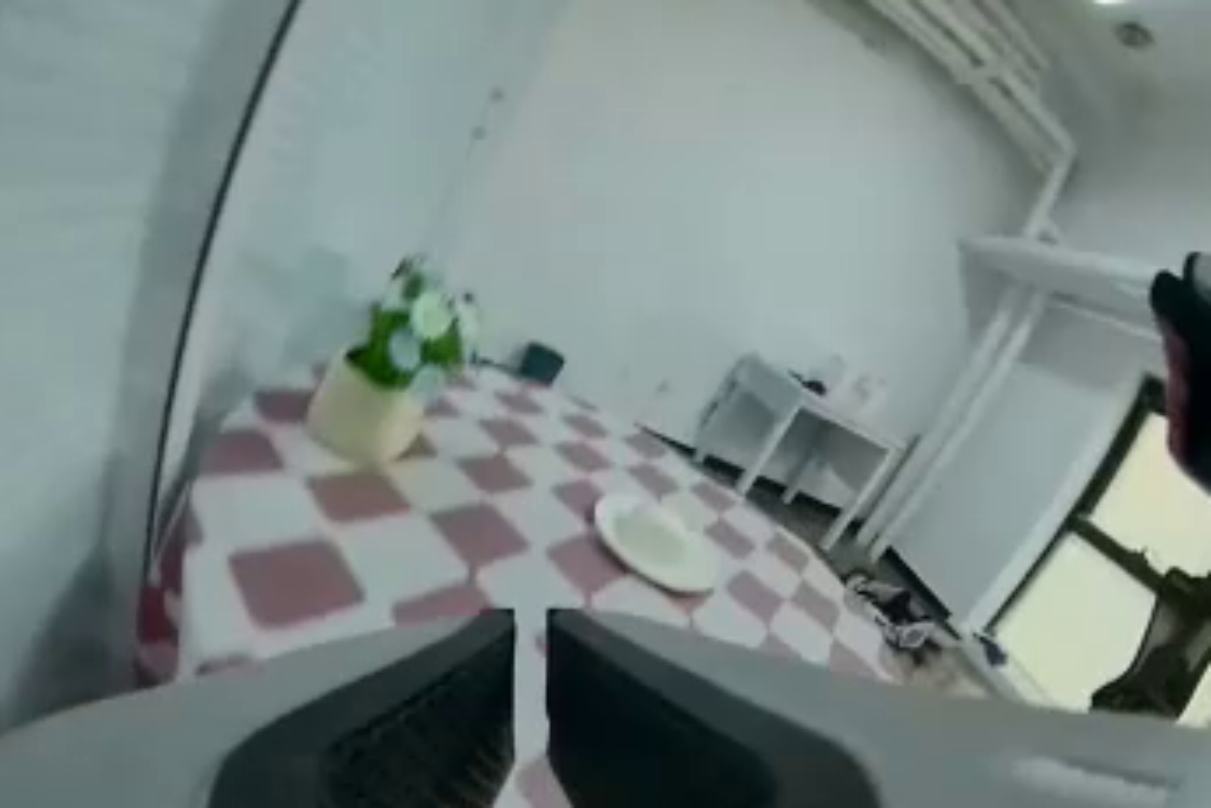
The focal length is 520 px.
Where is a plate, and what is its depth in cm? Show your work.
Location: (659, 543)
Endpoints: (599, 498), (713, 590)
Size in the image = √((713 − 599)² + (590 − 498)²) = 146 px
Physical size ≈ 16.1 cm
Distance from the camera = focal length × physical size ÷ size in the image = 520 × 16.1 ÷ 146 = 57.3 cm
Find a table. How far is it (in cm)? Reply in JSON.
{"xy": [295, 529], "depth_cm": 36.3}
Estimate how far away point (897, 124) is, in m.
2.552
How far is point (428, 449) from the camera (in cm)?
55.2
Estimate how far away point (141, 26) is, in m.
0.195
